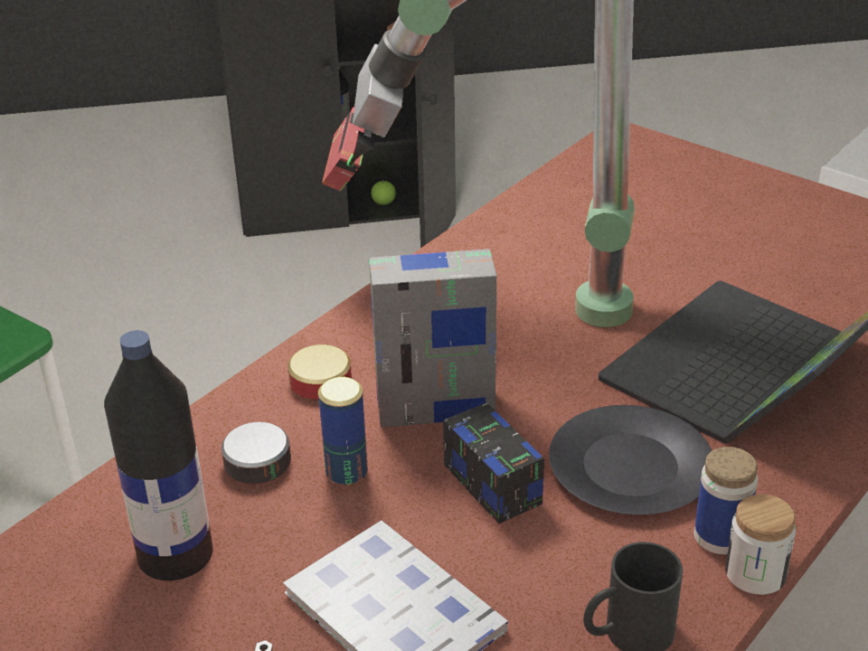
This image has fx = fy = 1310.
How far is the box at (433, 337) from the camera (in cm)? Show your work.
True size ≈ 15.3 cm
Edges: (373, 341), (495, 334)
Size in pixels = √((495 - 373)² + (341 - 334)²) = 122 px
Distance from the camera = focal length · true size / size in pixels = 1310 · 15.3 / 122 = 164.3 cm
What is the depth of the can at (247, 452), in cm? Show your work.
True size ≈ 8.5 cm
Edges: (221, 452), (290, 452)
Size in pixels = 290 - 221 = 69 px
Distance from the camera = focal length · true size / size in pixels = 1310 · 8.5 / 69 = 161.4 cm
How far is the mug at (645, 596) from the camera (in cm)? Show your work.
True size ≈ 8.3 cm
Edges: (599, 591), (678, 601)
Size in pixels = √((678 - 599)² + (601 - 591)²) = 80 px
Distance from the camera = focal length · true size / size in pixels = 1310 · 8.3 / 80 = 135.9 cm
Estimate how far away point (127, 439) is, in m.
1.372
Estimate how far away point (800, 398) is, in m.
1.736
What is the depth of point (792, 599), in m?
2.523
